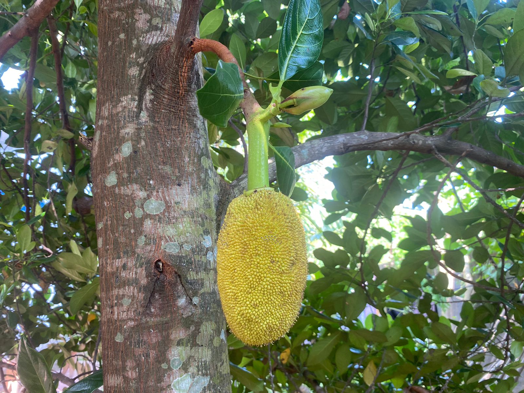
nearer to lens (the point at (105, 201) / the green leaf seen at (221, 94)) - the green leaf seen at (221, 94)
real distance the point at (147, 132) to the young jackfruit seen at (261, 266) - 33 centimeters
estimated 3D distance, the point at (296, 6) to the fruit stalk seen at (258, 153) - 24 centimeters
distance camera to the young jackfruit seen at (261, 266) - 85 centimeters
